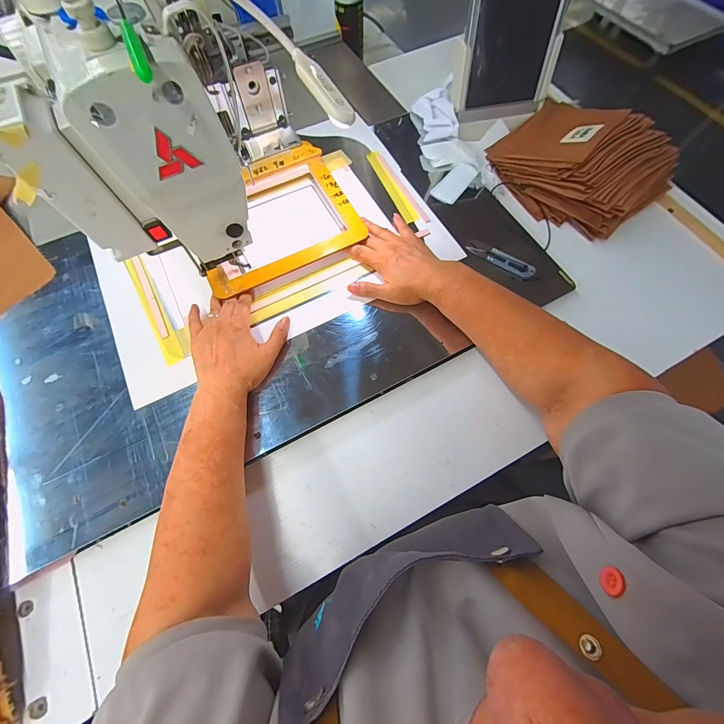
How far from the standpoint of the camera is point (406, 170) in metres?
0.595

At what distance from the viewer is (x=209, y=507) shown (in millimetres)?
278

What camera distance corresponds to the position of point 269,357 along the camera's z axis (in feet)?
1.266

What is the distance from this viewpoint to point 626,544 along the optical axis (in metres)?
0.182

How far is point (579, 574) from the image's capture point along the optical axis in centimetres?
20.0

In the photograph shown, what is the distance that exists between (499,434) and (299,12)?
0.987 m

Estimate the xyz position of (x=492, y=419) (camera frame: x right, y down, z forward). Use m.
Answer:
(0.169, 0.075, 0.395)

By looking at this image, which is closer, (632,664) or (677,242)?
(632,664)

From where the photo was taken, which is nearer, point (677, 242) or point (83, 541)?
point (83, 541)

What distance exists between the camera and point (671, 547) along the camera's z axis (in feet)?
0.600

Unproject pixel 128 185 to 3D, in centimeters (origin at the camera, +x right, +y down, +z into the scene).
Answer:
(-19.3, -14.6, 25.1)

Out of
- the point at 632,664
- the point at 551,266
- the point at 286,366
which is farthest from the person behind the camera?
the point at 551,266

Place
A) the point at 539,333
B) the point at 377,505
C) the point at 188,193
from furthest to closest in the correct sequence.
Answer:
the point at 377,505 → the point at 539,333 → the point at 188,193

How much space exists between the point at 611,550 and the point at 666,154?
2.015 feet

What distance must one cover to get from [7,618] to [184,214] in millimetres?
450

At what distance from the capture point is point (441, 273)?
0.389m

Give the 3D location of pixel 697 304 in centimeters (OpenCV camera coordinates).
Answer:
(59.3, -10.1, 53.8)

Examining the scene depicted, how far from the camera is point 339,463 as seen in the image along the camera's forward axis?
0.381 metres

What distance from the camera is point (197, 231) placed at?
32.2 centimetres

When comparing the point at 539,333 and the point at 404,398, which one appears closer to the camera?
the point at 539,333

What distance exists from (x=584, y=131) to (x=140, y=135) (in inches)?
24.19

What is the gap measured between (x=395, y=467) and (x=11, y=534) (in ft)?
1.450

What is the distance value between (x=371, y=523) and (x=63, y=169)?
1.400ft
